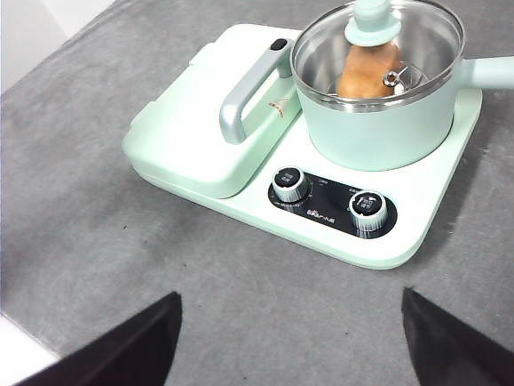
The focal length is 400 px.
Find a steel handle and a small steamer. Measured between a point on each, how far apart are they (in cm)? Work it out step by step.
Steel handle: pixel (249, 90), depth: about 41.0 cm
Small steamer: pixel (383, 130), depth: about 35.5 cm
Difference in the image plane: about 13.5 cm
Depth difference = 41.0 - 35.5 = 5.5 cm
Total distance = sqrt(difference in the image plane^2 + depth difference^2) = sqrt(13.5^2 + 5.5^2) = 14.6 cm
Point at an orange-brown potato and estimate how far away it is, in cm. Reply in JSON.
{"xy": [366, 71], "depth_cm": 36.4}
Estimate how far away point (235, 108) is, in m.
0.401
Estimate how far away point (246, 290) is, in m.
0.418
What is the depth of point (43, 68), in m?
0.800
